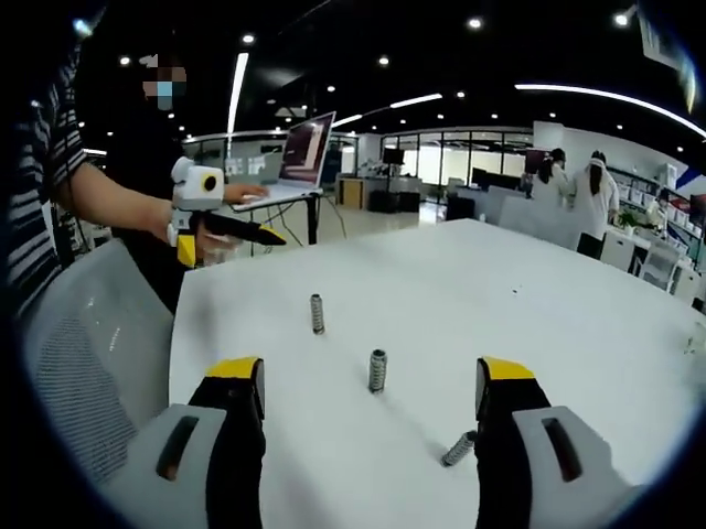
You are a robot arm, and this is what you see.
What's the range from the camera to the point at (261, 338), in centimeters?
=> Roughly 28.7 cm.
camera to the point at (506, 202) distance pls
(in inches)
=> Roughly 41.5 in.
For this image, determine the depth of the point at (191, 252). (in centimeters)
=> Roughly 22.5 cm.
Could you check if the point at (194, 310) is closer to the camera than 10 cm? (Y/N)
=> N.
